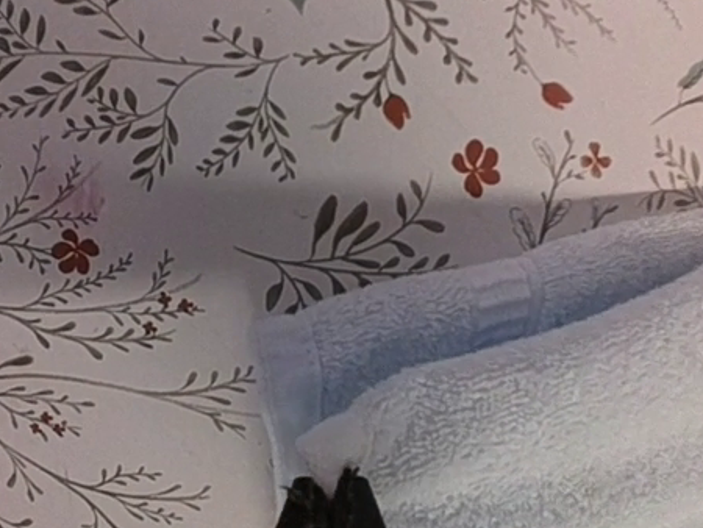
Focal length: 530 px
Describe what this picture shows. A pale blue-white towel lies on a light surface printed with dark leafy stems and red flowers, with the dark tips of a gripper at the bottom edge.
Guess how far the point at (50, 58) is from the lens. ~0.139 metres
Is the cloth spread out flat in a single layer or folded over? Folded over
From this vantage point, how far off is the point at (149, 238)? ~0.150 metres
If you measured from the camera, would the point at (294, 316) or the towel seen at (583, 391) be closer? the towel seen at (583, 391)
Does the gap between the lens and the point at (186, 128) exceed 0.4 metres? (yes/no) no
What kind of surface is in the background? A pale surface with a floral and leaf print
